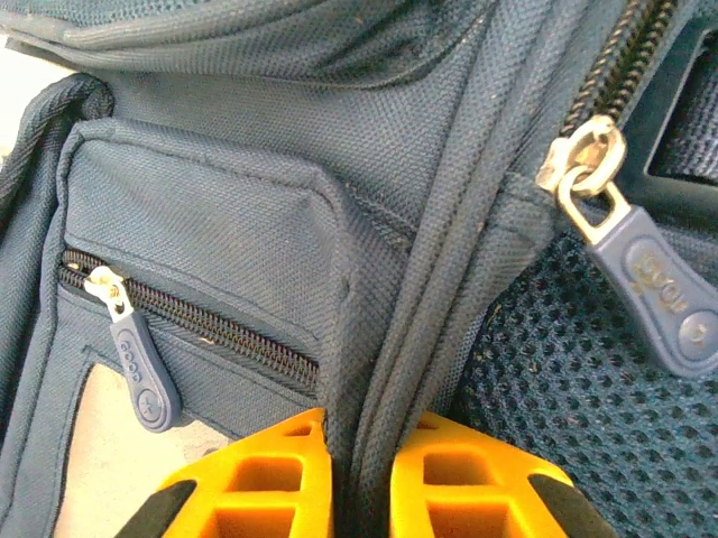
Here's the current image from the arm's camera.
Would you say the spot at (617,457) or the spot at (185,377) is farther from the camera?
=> The spot at (185,377)
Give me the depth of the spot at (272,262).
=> 9.3 cm
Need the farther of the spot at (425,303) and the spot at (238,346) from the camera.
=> The spot at (238,346)
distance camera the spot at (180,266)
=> 10.8 cm
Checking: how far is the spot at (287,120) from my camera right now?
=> 9.2 cm
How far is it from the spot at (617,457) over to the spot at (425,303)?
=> 5.1 cm
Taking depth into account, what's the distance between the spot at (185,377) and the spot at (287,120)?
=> 6.8 cm
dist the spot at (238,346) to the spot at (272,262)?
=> 2.3 cm
